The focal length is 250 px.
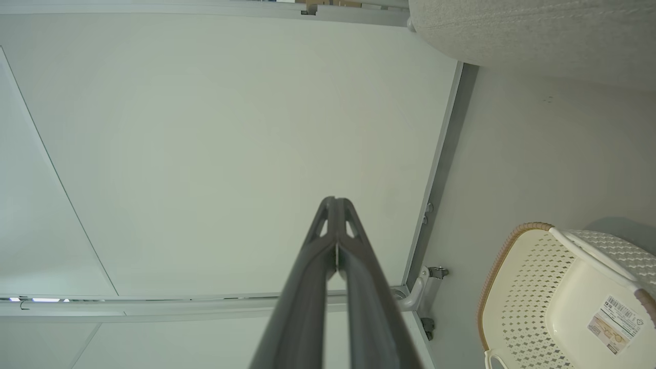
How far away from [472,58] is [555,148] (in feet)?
1.026

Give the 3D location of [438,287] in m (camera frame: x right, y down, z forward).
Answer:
(0.408, 0.382, 0.913)

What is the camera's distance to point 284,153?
0.762 m

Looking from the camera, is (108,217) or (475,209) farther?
(108,217)

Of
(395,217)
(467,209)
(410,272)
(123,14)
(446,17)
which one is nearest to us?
(446,17)

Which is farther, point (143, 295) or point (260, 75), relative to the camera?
point (143, 295)

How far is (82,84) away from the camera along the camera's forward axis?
628mm

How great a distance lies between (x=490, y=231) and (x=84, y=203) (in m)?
1.228

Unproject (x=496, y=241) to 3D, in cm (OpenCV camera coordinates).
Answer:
(43.5, 14.9, 63.7)

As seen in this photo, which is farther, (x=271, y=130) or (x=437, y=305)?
(x=437, y=305)

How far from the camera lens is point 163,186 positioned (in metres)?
0.779

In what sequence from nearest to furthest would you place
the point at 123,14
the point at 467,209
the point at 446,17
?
the point at 446,17 → the point at 123,14 → the point at 467,209

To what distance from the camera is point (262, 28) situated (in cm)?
61.1

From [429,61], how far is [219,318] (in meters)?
1.067

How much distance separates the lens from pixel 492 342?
1.524 feet

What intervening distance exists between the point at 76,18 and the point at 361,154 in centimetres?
80.2

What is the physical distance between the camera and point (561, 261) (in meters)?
0.417

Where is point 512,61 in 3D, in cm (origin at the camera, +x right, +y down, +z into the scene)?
(19.3, -12.8, 25.5)

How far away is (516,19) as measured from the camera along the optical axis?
19.6 centimetres

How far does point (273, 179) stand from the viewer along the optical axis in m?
0.799

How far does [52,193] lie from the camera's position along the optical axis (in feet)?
2.481

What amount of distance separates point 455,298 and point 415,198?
35.0cm

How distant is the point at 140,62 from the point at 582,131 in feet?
3.185
